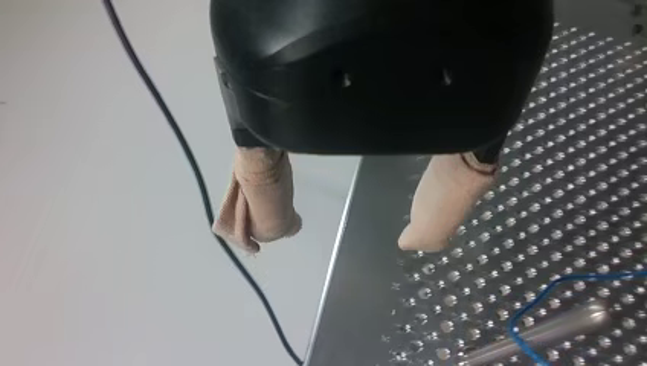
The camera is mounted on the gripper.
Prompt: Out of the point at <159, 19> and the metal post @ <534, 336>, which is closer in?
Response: the metal post @ <534, 336>

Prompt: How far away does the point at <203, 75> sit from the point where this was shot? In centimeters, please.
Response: 43.5 cm

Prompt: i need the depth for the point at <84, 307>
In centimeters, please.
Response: 33.0 cm

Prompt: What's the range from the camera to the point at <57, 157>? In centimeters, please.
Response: 38.0 cm

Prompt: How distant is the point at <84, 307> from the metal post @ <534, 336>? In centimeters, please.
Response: 29.4 cm

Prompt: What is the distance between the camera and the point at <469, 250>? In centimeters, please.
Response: 37.3 cm

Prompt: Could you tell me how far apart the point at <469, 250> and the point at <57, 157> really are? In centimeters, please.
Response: 34.3 cm

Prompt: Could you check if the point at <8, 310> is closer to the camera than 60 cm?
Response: yes

